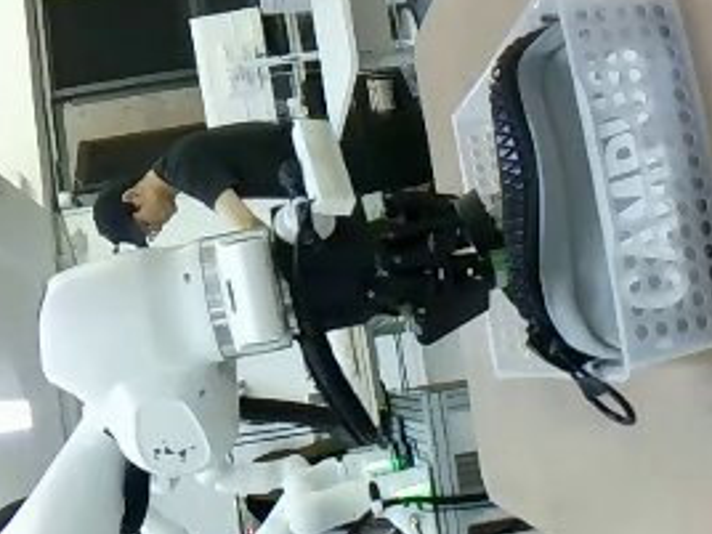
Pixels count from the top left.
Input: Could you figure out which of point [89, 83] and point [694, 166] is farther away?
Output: Point [89, 83] is more distant.
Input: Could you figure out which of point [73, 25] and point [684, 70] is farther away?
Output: Point [73, 25] is more distant.
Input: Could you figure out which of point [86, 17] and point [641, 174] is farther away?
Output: Point [86, 17] is more distant.
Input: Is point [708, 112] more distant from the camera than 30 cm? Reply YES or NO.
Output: YES.
